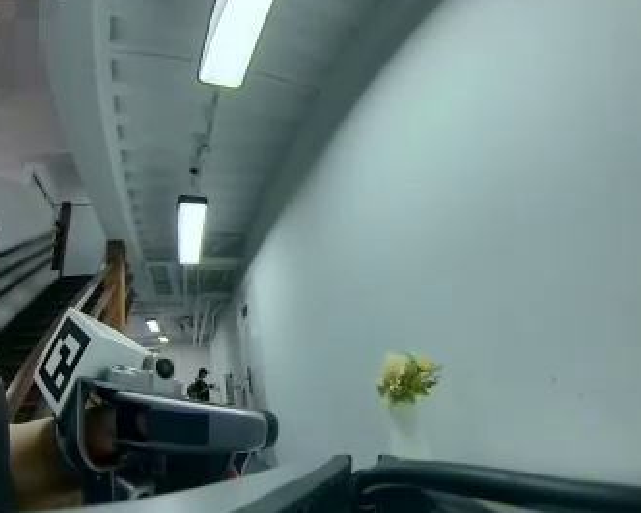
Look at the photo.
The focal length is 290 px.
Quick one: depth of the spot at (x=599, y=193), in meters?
0.434 meters
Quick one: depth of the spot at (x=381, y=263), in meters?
1.085 meters
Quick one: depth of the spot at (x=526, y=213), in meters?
0.584 meters
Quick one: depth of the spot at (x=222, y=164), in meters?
2.246 meters
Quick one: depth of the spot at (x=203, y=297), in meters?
3.891 meters
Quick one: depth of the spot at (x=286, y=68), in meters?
1.561 meters
